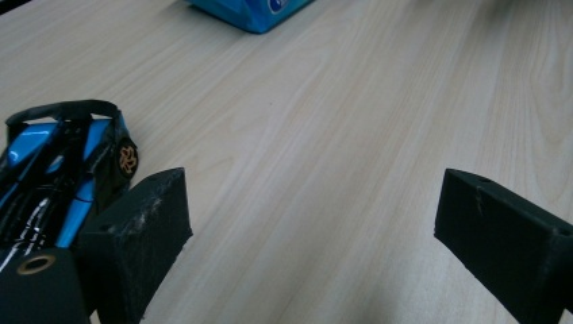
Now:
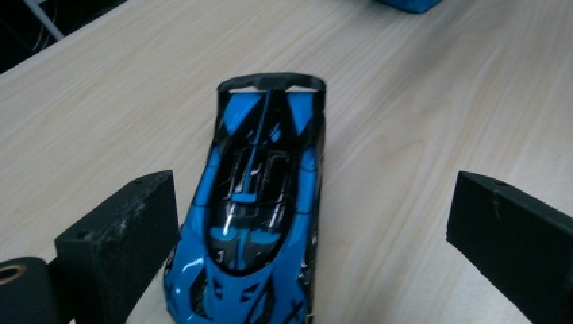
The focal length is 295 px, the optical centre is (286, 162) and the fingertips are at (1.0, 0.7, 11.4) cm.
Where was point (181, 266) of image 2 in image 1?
out of view
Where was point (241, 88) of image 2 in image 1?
[37, 119]
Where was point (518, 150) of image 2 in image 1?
[315, 160]
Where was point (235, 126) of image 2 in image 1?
[21, 159]
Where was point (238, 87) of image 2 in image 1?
[34, 117]
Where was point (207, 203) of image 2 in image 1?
out of view
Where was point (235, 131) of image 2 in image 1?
[16, 166]
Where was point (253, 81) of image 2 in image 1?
[51, 111]
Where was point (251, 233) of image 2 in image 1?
out of view
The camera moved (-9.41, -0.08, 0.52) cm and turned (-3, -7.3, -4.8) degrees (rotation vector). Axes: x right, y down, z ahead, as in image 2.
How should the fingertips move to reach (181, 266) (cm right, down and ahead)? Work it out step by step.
Match in image 1: out of view, so can't triangulate
Depth ≈ 13.4 cm
Right of the camera = (x - centre x) × depth / focal length = (181 - 286) × 13.4 / 295 = -4.8 cm
Down from the camera = (y - centre y) × depth / focal length = (266 - 162) × 13.4 / 295 = 4.7 cm
From the fingertips = (right, down, depth) - fingertips = (-4.8, 4.7, 13.4) - (1.0, 0.7, 11.4) = (-5.8, 4.0, 2.0) cm
Between the fingers? no
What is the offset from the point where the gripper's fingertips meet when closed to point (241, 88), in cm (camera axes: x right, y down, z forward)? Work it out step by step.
Match in image 1: (37, 119)
Lens distortion: small
Corrected for the turn = (37, 119) rotated by (3, 7.3, 4.8) degrees = (98, 90)
Shift in x = 98 - 241 = -143 px
Pixels from centre = 98 - 286 = -188 px
Depth = (focal length × move right - pixels from centre × move ahead) / shift = (295 × (-9.41) - (-188) × 0.52) / (-143) = (-2775.95 - (-97.76)) / (-143) = -2678.19 / (-143) = 18.7 cm
Right of the camera = (x - centre x) × depth / focal length = (241 - 286) × 18.7 / 295 = -2.9 cm
Down from the camera = (y - centre y) × depth / focal length = (88 - 162) × 18.7 / 295 = -4.7 cm
From the fingertips = (right, down, depth) - fingertips = (-2.9, -4.7, 18.7) - (1.0, 0.7, 11.4) = (-3.9, -5.4, 7.3) cm
Between the fingers? no
